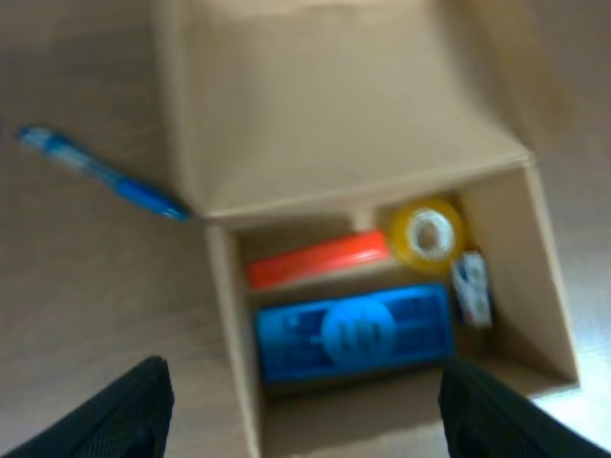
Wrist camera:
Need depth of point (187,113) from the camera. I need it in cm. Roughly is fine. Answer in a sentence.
Point (187,113) has a depth from the camera of 24 centimetres.
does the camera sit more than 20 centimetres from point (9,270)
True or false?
true
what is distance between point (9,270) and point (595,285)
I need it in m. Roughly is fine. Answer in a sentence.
From point (9,270) to point (595,285) it is 0.47 metres.
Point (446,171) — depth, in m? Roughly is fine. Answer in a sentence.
The range from the camera to point (446,171) is 0.24 metres.
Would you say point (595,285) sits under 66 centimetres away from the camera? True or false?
true
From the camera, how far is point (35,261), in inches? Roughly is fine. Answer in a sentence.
In this image, the depth of point (35,261) is roughly 12 inches.
